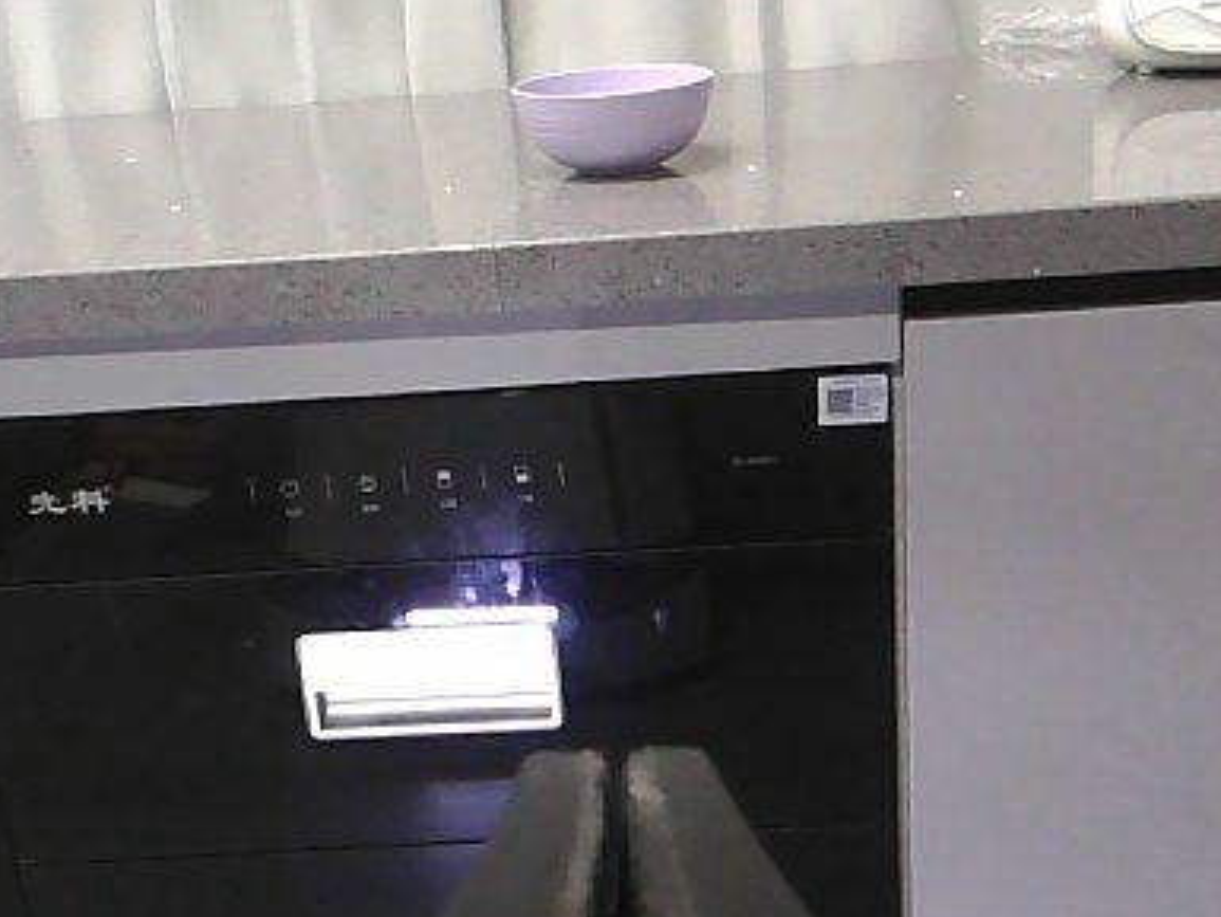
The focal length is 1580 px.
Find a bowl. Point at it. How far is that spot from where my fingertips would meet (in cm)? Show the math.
Where the fingertips would meet: at (616, 871), depth ~ 12.0 cm
Bowl: at (616, 118), depth ~ 97.1 cm
Ahead = object depth - fingertip depth = 97.1 - 12.0 = 85.1 cm
Right of the fingertips ~ 0.1 cm
Down from the fingertips ~ -25.1 cm
Straight-line distance = sqrt(ahead**2 + right**2 + down**2) = sqrt(85.1**2 + 0.1**2 + (-25.1)**2) = 88.7 cm
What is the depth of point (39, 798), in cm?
103.6
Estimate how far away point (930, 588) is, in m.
0.95
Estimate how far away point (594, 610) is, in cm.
96.9
